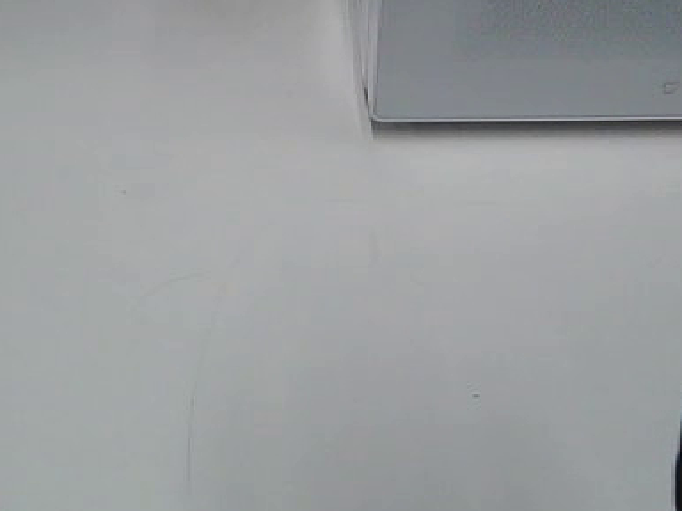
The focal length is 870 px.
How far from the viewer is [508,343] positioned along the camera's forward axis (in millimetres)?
435

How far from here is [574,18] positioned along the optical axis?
1.571ft

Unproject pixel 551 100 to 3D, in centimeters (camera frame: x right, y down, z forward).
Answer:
(12.4, -9.2, 52.0)

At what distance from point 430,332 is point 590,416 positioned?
0.085 metres

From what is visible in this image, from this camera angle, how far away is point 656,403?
16.25 inches

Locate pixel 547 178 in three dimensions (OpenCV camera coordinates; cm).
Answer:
(12.1, -4.5, 51.3)

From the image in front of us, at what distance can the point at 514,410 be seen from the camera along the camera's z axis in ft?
1.347

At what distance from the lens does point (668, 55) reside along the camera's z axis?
1.637 feet

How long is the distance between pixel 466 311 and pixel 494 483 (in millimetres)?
95

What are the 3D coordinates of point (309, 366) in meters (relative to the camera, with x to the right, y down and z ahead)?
(-0.015, 0.054, 0.425)

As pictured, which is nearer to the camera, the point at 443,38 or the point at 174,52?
the point at 443,38

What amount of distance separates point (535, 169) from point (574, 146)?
1.33 inches

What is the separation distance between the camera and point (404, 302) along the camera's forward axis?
1.481 feet

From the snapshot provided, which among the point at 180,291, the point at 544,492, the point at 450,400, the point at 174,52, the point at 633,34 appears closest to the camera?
the point at 544,492

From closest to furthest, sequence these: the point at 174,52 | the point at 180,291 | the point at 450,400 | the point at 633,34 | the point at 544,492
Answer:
the point at 544,492, the point at 450,400, the point at 180,291, the point at 633,34, the point at 174,52

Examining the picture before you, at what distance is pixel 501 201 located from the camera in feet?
1.639

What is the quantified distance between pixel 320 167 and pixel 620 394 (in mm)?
212

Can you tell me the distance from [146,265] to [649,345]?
0.854 ft

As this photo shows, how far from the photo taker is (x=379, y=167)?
0.518 m

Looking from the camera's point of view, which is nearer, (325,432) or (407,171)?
(325,432)

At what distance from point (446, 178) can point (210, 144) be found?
14.4 cm

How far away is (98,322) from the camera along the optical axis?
44.1 centimetres

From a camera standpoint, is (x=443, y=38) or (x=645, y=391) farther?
(x=443, y=38)
